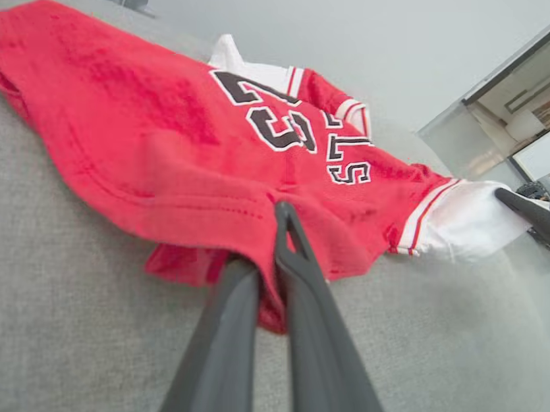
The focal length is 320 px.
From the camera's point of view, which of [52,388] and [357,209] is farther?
[357,209]

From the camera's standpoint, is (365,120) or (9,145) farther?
(365,120)

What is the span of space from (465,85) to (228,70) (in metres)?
0.959

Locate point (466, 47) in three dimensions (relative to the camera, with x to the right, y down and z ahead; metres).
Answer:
(0.518, -0.430, 0.862)

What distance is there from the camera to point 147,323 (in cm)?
15.7

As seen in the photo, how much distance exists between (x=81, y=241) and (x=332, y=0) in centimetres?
70.2

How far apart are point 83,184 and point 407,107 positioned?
3.412 ft

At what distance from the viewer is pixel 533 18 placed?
0.834 metres

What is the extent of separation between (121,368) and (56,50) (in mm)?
194

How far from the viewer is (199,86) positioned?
22.5 centimetres

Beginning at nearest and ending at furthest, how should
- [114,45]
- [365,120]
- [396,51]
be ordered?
[114,45], [365,120], [396,51]

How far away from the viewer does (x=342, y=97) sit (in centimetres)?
33.1

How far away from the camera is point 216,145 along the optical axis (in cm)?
21.4

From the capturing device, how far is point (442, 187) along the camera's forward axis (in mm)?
353

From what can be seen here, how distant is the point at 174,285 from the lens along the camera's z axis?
6.82 inches

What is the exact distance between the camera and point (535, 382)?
0.391m

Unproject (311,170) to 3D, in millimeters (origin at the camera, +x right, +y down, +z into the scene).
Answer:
(31, -31, 271)

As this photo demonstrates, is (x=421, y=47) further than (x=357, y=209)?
Yes

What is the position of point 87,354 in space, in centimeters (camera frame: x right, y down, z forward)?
(-8.2, 6.5, 13.6)

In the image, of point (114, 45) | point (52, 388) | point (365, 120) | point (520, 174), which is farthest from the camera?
point (520, 174)

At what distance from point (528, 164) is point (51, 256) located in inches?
168.90

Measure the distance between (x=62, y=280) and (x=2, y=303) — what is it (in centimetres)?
2.4

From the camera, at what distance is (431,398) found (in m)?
0.260
